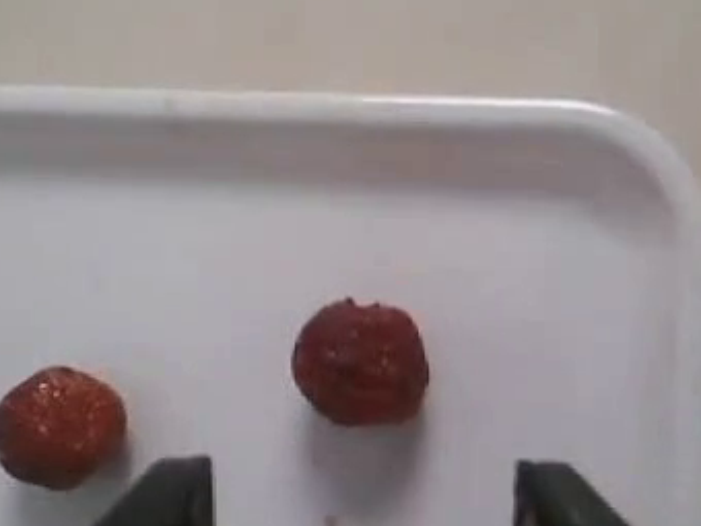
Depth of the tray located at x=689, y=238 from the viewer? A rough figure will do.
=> 8 inches, roughly.
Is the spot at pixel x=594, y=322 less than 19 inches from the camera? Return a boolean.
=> True
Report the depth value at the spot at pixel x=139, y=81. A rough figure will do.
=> 9 inches or so.
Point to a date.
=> x=357, y=364
